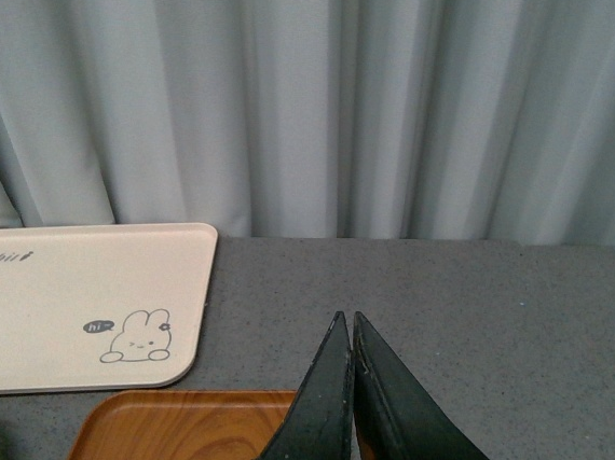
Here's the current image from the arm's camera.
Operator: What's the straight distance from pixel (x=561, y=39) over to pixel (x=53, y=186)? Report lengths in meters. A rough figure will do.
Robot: 0.65 m
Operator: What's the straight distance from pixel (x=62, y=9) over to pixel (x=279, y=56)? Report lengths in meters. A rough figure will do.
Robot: 0.24 m
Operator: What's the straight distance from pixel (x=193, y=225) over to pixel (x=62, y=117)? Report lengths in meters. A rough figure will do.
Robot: 0.21 m
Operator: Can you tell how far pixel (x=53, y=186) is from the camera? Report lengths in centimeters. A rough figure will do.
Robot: 56 cm
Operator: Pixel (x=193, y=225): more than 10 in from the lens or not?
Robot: Yep
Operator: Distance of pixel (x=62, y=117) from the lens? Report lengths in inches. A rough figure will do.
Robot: 20 in
